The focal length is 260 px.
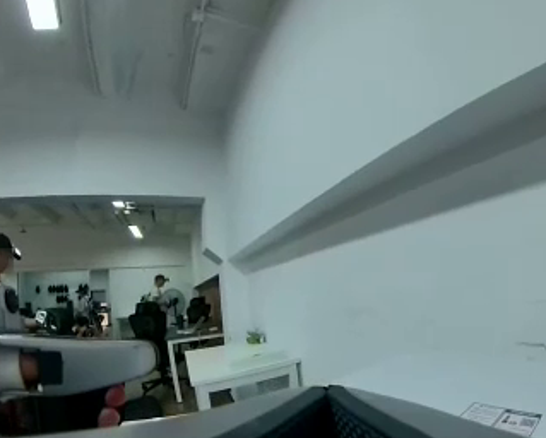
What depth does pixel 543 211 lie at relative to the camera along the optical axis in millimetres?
347

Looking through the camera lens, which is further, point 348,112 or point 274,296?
point 274,296

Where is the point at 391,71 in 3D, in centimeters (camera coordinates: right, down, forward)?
(27.8, -38.8, 58.3)

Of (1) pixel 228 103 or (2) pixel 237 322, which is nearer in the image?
(2) pixel 237 322

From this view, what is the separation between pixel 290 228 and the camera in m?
1.363

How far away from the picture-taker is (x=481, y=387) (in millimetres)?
242

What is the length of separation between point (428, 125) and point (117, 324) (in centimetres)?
605.9

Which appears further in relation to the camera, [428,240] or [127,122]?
[127,122]

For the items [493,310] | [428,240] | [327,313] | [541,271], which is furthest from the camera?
[327,313]

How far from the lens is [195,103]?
2811 millimetres

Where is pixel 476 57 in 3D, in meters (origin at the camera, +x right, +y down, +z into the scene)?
(0.358, -0.328, 0.365)

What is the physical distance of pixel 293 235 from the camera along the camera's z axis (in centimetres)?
145.1

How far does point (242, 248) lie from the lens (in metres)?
1.910

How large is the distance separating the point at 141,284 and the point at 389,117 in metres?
5.898

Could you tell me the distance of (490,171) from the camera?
1.523ft

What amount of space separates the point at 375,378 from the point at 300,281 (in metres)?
0.978

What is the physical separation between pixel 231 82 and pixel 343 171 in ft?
7.388

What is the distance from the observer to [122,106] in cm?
264.1

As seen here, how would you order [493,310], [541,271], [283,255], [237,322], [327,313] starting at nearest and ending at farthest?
1. [541,271]
2. [493,310]
3. [327,313]
4. [283,255]
5. [237,322]

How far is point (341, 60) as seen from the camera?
2.633ft

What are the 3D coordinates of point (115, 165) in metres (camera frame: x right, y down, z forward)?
(-1.526, -0.548, 2.444)

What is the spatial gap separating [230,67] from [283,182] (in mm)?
1747

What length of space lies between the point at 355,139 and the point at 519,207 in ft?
1.518
